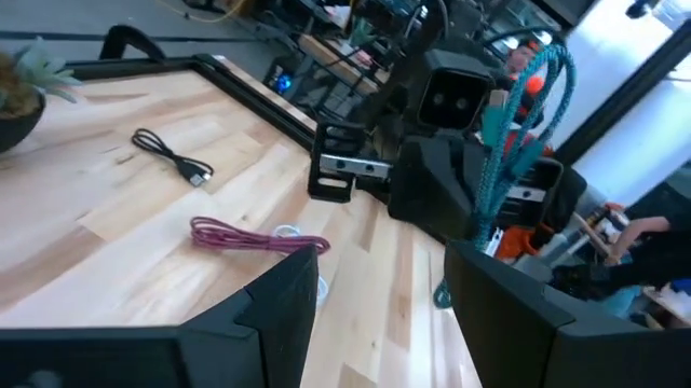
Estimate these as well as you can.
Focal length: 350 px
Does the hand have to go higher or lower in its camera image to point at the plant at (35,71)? Up, toward the plant at (35,71).
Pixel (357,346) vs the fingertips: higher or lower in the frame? In the frame, pixel (357,346) appears lower than the fingertips.
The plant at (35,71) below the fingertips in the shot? No.
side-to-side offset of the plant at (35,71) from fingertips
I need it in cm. Maybe 28.9 centimetres to the left.
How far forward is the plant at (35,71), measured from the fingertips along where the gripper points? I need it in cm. 22.8 centimetres along the approach axis.
